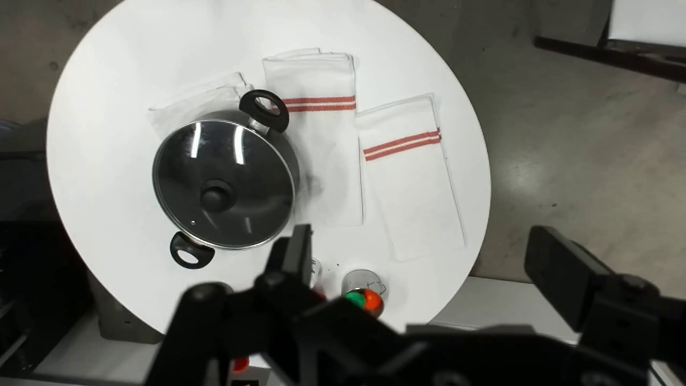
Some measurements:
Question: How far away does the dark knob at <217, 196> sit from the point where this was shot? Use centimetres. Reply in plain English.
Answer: Looking through the camera, the dark knob at <217, 196> is about 62.5 cm away.

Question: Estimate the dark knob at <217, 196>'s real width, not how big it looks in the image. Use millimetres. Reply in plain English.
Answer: The breadth of the dark knob at <217, 196> is about 53 mm.

